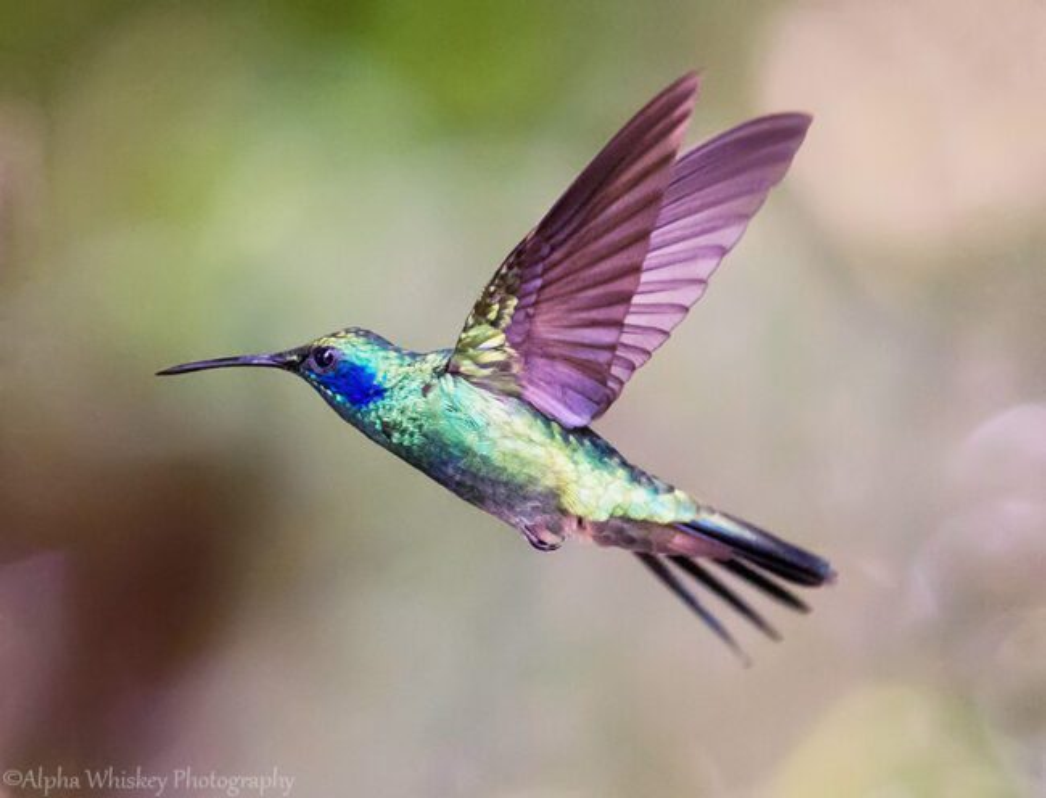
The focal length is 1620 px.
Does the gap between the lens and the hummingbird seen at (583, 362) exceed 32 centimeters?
No.

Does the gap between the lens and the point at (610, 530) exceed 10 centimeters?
Yes.

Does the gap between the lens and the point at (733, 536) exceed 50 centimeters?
No.

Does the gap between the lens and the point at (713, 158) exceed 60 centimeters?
No.

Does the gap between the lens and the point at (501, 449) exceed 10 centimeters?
Yes.

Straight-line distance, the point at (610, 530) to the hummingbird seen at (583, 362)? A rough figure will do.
Close to 3 centimeters.

